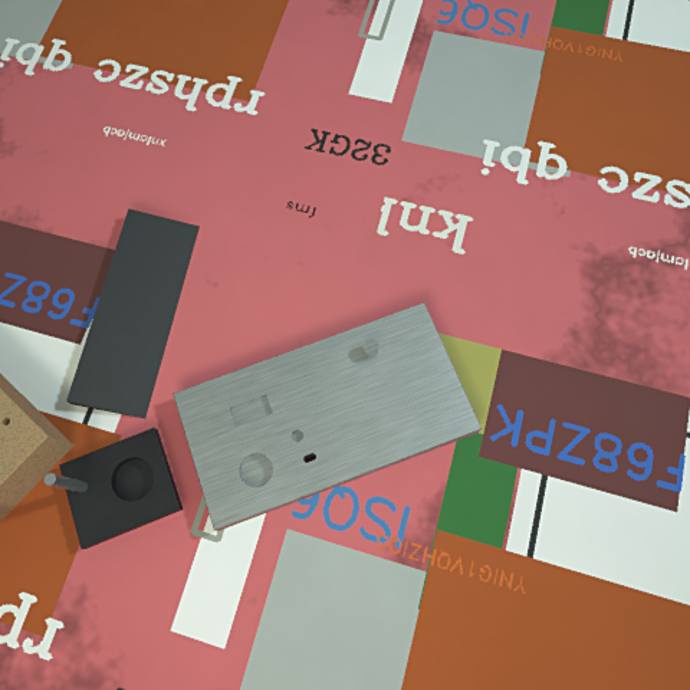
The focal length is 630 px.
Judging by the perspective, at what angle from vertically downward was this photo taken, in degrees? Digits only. 18
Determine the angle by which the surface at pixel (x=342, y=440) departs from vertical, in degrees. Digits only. 90
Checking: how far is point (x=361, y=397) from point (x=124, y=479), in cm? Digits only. 16
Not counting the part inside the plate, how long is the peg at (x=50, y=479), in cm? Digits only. 5
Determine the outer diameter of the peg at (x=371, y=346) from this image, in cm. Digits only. 1
